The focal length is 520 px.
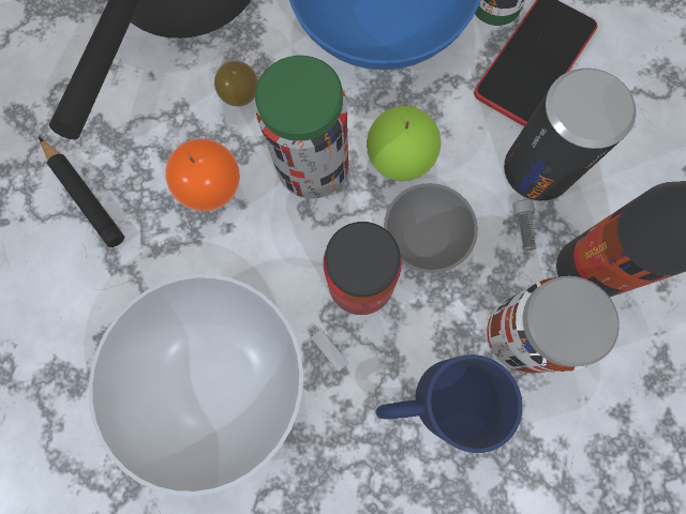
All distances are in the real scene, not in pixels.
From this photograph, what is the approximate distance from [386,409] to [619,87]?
29.7 centimetres

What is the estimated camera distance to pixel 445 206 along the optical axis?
483 mm

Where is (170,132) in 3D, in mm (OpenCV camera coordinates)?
(-172, -125, 521)

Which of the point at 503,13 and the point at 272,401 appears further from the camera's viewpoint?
the point at 503,13

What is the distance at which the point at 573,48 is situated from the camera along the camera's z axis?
523mm

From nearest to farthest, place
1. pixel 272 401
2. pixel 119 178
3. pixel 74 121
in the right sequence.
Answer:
pixel 74 121, pixel 272 401, pixel 119 178

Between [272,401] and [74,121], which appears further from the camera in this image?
[272,401]

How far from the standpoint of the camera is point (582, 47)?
523mm

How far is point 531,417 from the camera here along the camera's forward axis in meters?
0.449

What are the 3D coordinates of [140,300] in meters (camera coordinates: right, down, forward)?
(-0.162, 0.035, 0.417)

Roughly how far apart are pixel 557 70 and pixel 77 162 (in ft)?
1.592

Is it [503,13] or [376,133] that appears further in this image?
[503,13]

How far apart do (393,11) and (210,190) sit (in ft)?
0.904

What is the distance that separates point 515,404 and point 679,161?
303 millimetres

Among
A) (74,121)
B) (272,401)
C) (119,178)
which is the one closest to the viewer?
(74,121)

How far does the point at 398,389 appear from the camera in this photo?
45.7 cm

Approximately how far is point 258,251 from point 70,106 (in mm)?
193

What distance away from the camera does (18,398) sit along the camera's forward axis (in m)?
0.463

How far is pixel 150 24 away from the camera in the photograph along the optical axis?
20.84 inches

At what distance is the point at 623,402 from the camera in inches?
17.72

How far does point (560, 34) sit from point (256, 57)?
1.016 feet

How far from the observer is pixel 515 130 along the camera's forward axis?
1.682ft

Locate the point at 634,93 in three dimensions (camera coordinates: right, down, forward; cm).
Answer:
(29.0, -16.3, 51.9)
